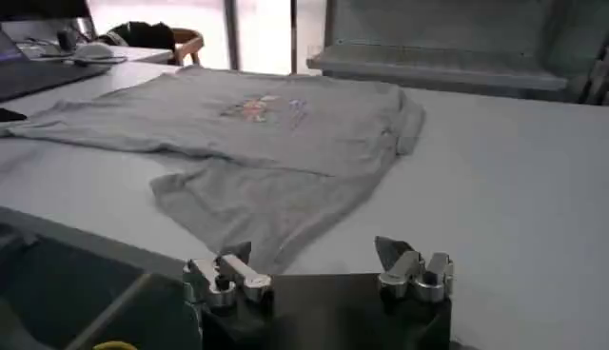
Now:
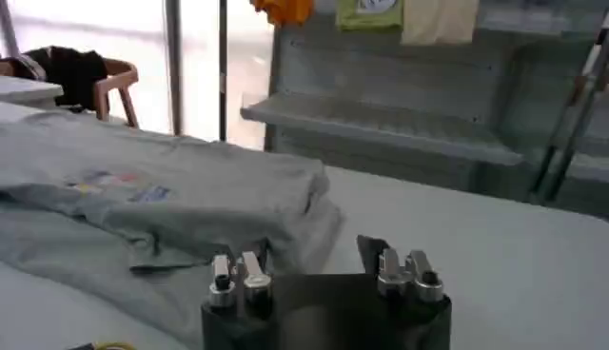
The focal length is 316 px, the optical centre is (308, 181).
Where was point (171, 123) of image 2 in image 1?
hidden
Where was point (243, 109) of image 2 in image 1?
[308, 60]
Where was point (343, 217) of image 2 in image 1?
[425, 112]
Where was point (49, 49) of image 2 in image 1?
[128, 25]
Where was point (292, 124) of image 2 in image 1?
[353, 69]
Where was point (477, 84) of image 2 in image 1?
[524, 18]
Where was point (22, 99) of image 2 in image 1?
[156, 60]
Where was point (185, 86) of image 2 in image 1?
[242, 47]
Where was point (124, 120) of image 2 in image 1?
hidden
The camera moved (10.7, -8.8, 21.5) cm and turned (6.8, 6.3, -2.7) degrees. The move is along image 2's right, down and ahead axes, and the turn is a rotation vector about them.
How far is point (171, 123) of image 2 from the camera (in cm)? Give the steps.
Same point in image 1: hidden, so can't triangulate
Estimated depth ≈ 190.6 cm
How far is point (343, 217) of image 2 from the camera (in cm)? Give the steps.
Same point in image 1: (425, 112)
Lens distortion: small
Corrected for the turn = (425, 112) rotated by (-6.8, -6.3, 2.7) degrees = (387, 157)
Parallax in y = 157 - 217 = -60 px
Pixels from centre = 157 - 181 = -24 px
Depth = (focal length * move down - pixels from centre * move ahead) / parallax = (316 * (-8.8) - (-24) * 21.5) / (-60) = (-2780.8 - (-516)) / (-60) = -2264.8 / (-60) = 37.7 cm
